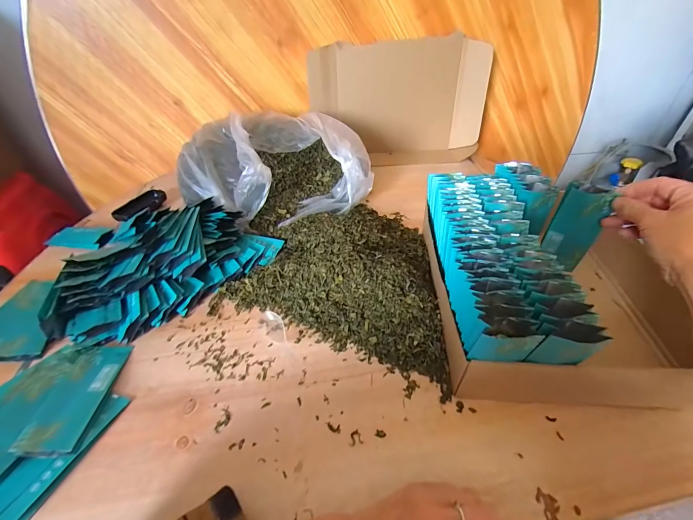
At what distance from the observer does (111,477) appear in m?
0.315

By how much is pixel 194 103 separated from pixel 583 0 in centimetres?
100.1

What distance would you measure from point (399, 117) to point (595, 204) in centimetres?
61.2

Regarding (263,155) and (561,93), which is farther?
(561,93)

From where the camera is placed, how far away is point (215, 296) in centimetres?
48.7

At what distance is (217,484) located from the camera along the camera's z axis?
1.017 ft

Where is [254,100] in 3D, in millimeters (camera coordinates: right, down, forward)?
(-236, -411, 793)

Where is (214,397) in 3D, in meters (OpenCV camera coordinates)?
(-0.159, 0.166, 0.373)

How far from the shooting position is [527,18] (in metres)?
0.761

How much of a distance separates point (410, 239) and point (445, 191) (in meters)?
0.127

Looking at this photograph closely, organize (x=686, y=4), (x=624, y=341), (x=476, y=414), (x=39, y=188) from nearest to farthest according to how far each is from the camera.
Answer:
(x=476, y=414) → (x=624, y=341) → (x=39, y=188) → (x=686, y=4)

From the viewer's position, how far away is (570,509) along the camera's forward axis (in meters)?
0.290

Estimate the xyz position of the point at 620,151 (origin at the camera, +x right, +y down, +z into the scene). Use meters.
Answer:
(0.949, -0.376, 1.070)

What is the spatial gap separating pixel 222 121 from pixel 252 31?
22.4 centimetres

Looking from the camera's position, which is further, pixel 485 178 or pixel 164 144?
pixel 164 144

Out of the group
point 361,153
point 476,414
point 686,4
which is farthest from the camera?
point 686,4

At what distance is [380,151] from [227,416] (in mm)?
766

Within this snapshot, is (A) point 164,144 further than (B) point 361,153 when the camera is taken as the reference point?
Yes

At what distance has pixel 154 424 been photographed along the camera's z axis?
0.351 m

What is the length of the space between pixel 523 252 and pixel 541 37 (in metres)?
0.759

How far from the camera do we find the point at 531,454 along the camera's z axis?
0.323m

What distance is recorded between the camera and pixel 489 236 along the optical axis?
0.375 m

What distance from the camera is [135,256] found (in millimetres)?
473
